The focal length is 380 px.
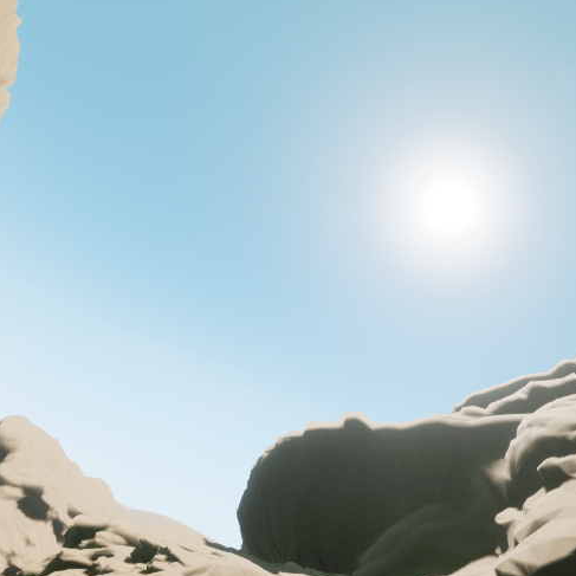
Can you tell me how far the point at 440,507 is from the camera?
80.8ft

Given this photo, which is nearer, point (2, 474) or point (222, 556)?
point (222, 556)

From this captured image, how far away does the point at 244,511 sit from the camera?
36.8 meters

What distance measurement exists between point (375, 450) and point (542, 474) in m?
14.8

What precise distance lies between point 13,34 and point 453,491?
144ft

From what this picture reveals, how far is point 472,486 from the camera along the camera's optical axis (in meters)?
26.4

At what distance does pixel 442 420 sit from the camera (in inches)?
1165

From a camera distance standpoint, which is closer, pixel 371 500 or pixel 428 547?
pixel 428 547

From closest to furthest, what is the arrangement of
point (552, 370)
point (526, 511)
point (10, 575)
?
point (526, 511) → point (552, 370) → point (10, 575)

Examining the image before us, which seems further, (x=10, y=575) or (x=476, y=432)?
(x=10, y=575)

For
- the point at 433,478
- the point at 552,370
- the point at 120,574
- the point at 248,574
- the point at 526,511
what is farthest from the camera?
the point at 552,370

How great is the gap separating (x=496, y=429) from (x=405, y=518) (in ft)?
29.8

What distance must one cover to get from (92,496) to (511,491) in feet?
274

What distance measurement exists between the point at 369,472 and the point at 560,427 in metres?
14.9

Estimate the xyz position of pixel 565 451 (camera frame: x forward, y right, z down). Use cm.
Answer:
(2089, 1421, 839)

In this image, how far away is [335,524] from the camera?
30.2 m

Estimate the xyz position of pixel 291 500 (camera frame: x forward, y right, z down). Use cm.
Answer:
(3329, 9, 1833)

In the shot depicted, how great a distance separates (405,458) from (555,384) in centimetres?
1474

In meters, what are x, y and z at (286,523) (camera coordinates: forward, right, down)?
(32.74, -0.31, 19.93)

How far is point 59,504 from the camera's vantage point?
64.8 metres

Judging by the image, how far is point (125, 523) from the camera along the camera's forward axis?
2199 centimetres

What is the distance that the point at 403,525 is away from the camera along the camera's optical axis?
23678 mm

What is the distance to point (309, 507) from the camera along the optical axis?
32.0m
